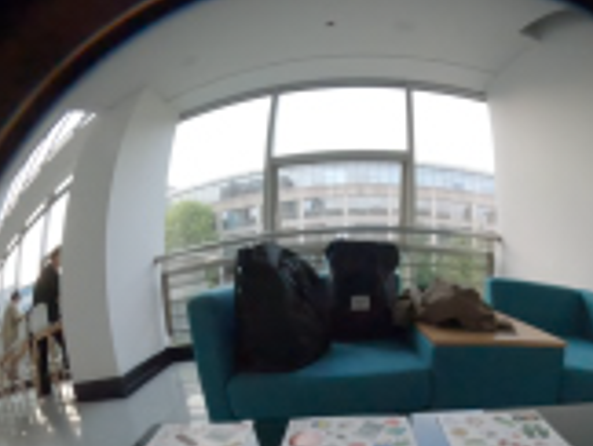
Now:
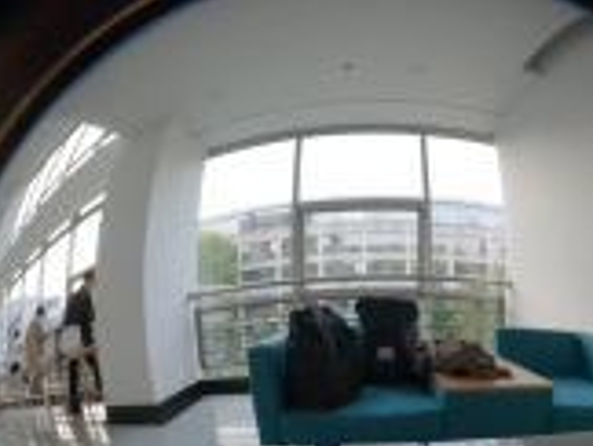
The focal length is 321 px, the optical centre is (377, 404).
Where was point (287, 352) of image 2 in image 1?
[235, 302]
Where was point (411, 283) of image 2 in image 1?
[393, 236]
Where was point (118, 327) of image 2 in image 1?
[82, 299]
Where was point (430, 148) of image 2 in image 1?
[416, 102]
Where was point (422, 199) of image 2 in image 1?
[407, 151]
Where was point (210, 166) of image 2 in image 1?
[181, 129]
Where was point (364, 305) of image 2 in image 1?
[335, 249]
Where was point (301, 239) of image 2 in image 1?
[275, 193]
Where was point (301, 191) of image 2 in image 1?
[276, 146]
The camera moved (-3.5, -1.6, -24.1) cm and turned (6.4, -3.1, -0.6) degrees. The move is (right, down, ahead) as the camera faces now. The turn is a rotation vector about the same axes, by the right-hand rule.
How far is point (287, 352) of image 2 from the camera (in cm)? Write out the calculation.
In image 1: (235, 302)
Lens distortion: too large to triangulate
Depth ≈ 112.4 cm
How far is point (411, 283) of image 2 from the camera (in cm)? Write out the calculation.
In image 1: (393, 236)
Lens distortion: too large to triangulate
Depth ≈ 293.8 cm
